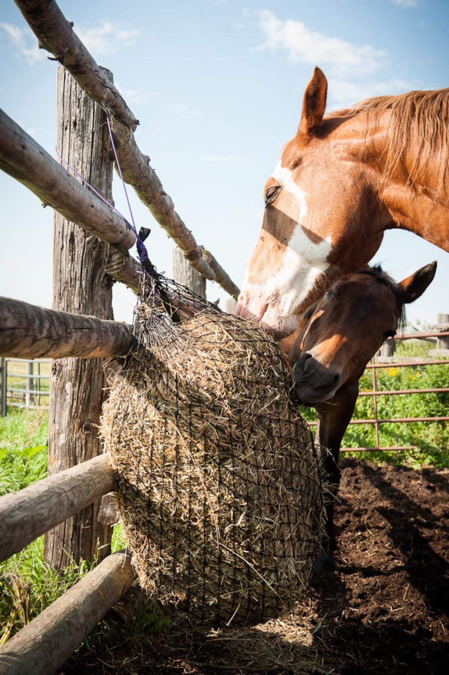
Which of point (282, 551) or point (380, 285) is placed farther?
point (380, 285)

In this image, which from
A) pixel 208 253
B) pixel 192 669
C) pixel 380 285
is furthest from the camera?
pixel 208 253

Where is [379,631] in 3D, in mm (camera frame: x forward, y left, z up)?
(2641, -870, -1647)

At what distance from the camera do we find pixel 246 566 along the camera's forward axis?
164cm

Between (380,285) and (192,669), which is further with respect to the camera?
(380,285)

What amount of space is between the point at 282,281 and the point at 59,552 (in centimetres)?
169

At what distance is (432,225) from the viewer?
2.20m

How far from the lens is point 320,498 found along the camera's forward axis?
1955 millimetres

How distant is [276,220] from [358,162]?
0.50m

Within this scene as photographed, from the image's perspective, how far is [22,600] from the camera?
6.08 feet

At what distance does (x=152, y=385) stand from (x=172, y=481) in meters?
0.35

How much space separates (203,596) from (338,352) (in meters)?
1.72

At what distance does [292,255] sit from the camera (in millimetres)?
2484

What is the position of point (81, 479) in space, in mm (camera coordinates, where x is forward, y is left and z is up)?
(1753, 532, -528)

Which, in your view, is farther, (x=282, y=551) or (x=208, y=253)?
(x=208, y=253)

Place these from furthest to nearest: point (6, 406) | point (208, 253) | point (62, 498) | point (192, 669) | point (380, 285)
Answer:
point (6, 406), point (208, 253), point (380, 285), point (192, 669), point (62, 498)

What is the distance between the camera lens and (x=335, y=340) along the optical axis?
3049mm

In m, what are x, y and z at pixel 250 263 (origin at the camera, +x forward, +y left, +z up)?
(2.68, -0.15, 0.42)

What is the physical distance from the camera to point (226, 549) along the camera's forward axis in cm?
163

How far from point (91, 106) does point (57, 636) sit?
2.12m

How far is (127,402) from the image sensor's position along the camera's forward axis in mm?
1788

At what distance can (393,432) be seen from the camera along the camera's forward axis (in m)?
7.63

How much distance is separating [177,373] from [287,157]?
1.44 m
